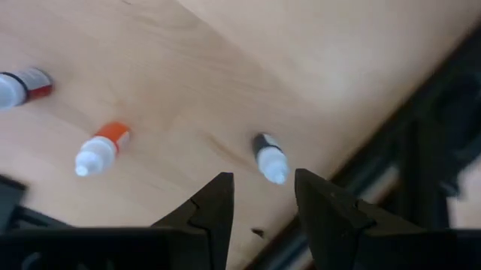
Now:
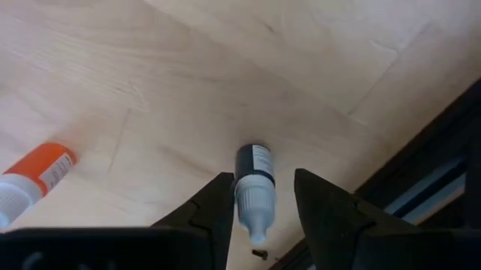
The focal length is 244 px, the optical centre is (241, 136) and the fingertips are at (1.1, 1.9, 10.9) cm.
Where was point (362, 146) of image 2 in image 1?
[334, 139]
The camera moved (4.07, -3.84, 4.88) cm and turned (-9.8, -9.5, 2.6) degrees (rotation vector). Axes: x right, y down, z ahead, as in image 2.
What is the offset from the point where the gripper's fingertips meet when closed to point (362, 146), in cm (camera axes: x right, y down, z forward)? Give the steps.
In image 1: (334, 139)
Lens distortion: small
With the camera's turn undone = (334, 139) rotated by (9.8, 9.5, -2.6) degrees = (385, 90)
Disparity in y = 90 − 146 = -56 px
Pixels from centre = 90 − 136 = -46 px
Depth = (focal length × move down − pixels from centre × move ahead) / disparity = (244 × (-3.84) − (-46) × 4.88) / (-56) = (-936.96 − (-224.48)) / (-56) = -712.48 / (-56) = 12.7 cm
Right of the camera = (x − centre x) × depth / focal length = (362 − 241) × 12.7 / 244 = 6.3 cm
Down from the camera = (y − centre y) × depth / focal length = (146 − 136) × 12.7 / 244 = 0.5 cm
Offset = (right, down, depth) − fingertips = (6.3, 0.5, 12.7) − (1.1, 1.9, 10.9) = (5.2, -1.4, 1.8) cm
Between the fingers? no
